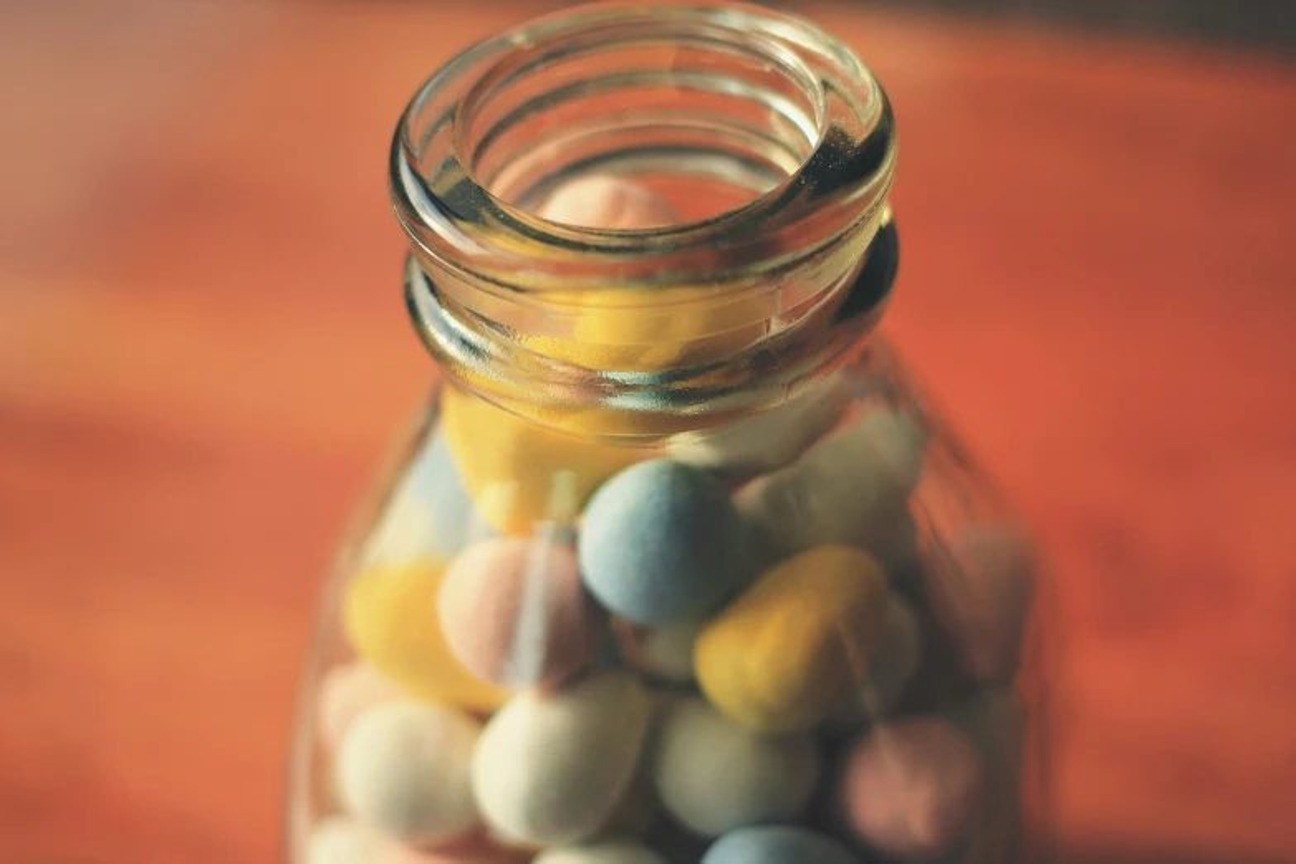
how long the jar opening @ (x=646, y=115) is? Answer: 1.2in
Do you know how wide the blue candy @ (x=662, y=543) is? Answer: 0.5in
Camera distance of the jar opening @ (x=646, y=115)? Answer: 6.9in
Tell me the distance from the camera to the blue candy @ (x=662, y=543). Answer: 6.0in
